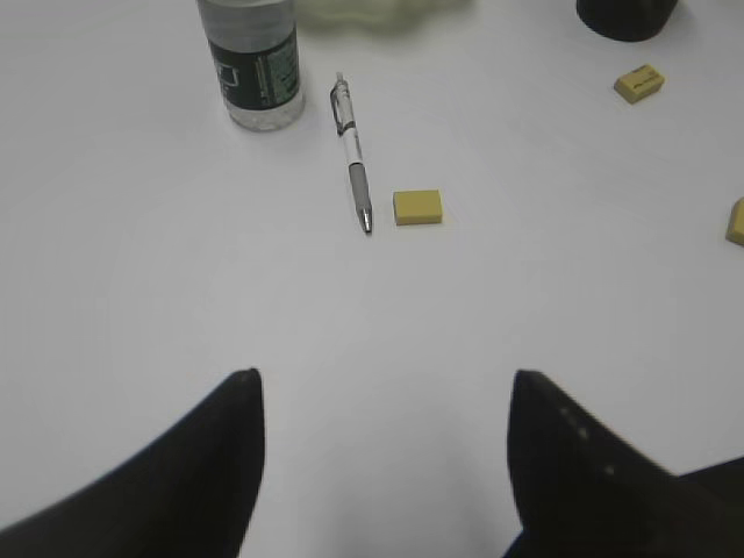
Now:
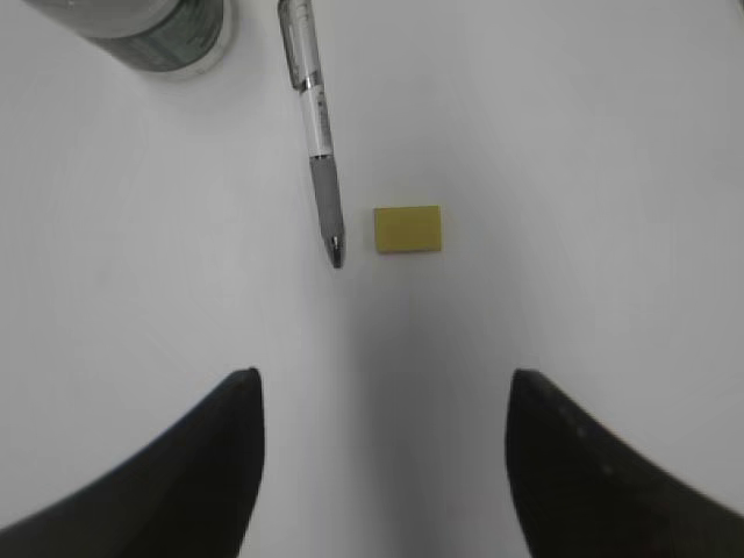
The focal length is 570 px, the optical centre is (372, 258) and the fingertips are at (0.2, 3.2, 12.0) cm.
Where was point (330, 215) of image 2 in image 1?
[362, 197]
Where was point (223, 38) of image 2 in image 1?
[295, 110]
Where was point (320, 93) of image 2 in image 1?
[355, 131]
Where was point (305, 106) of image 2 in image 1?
[345, 139]
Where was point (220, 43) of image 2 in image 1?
[292, 111]
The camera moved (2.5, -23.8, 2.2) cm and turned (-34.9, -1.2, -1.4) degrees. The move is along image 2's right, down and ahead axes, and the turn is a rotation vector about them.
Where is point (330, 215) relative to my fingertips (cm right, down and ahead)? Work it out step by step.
In image 1: (362, 197)
Lens distortion: small
Without the rotation = (362, 197) rotated by (34.9, 1.2, 1.4) degrees = (380, -238)
Parallax in y = -238 - 215 = -453 px
Pixels from centre = -238 - 258 = -496 px
Depth = (focal length * move down - pixels from centre * move ahead) / parallax = (570 * (-23.8) - (-496) * 2.2) / (-453) = (-13566 - (-1091.2)) / (-453) = -12474.8 / (-453) = 27.5 cm
Right of the camera = (x - centre x) * depth / focal length = (330 - 372) * 27.5 / 570 = -2.0 cm
Down from the camera = (y - centre y) * depth / focal length = (215 - 258) * 27.5 / 570 = -2.1 cm
Offset = (right, down, depth) - fingertips = (-2.0, -2.1, 27.5) - (0.2, 3.2, 12.0) = (-2.2, -5.3, 15.5) cm
Between the fingers? no
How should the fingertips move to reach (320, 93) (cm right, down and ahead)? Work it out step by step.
In image 1: (355, 131)
Lens distortion: small
Without the rotation = (355, 131) rotated by (34.9, 1.2, 1.4) degrees = (373, -363)
Parallax in y = -363 - 93 = -456 px
Pixels from centre = -363 - 258 = -621 px
Depth = (focal length * move down - pixels from centre * move ahead) / parallax = (570 * (-23.8) - (-621) * 2.2) / (-456) = (-13566 - (-1366.2)) / (-456) = -12199.8 / (-456) = 26.8 cm
Right of the camera = (x - centre x) * depth / focal length = (320 - 372) * 26.8 / 570 = -2.4 cm
Down from the camera = (y - centre y) * depth / focal length = (93 - 258) * 26.8 / 570 = -7.8 cm
Offset = (right, down, depth) - fingertips = (-2.4, -7.8, 26.8) - (0.2, 3.2, 12.0) = (-2.6, -11.0, 14.8) cm
Between the fingers? no
